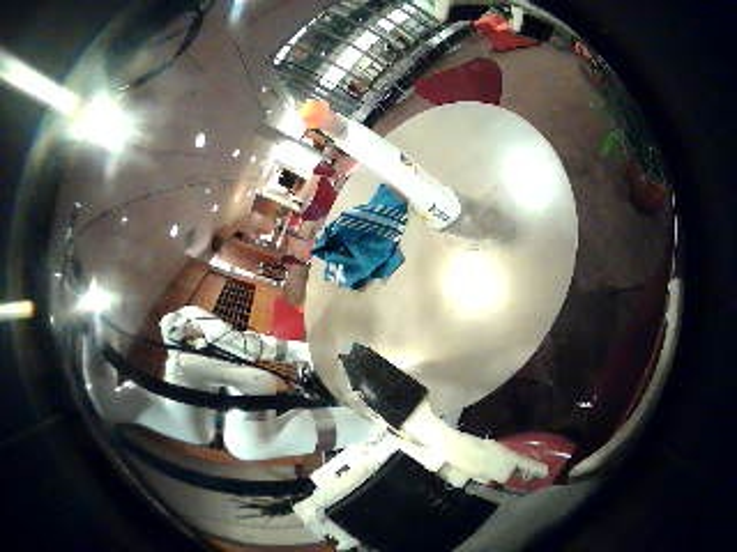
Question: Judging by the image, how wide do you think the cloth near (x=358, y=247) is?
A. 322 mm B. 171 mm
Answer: B

